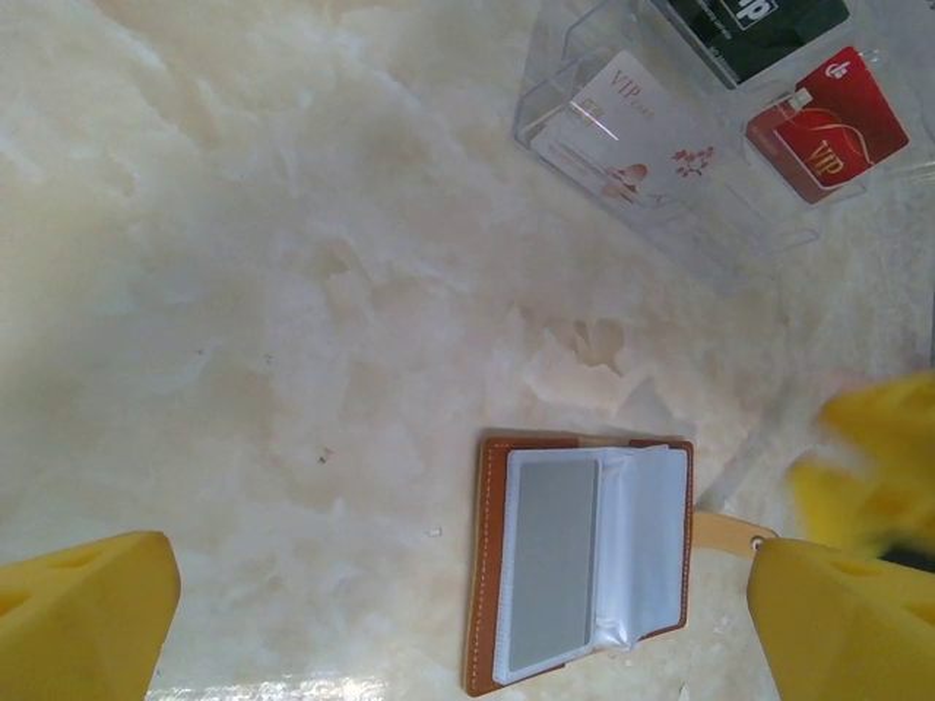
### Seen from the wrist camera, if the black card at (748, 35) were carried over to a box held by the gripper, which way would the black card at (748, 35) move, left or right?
Left

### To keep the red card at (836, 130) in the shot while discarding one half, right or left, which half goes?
Left

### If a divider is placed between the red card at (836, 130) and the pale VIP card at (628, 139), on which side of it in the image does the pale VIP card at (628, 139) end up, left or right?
Left

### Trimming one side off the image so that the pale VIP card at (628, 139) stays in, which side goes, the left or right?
Left

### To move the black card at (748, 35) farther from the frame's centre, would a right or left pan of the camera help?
Left

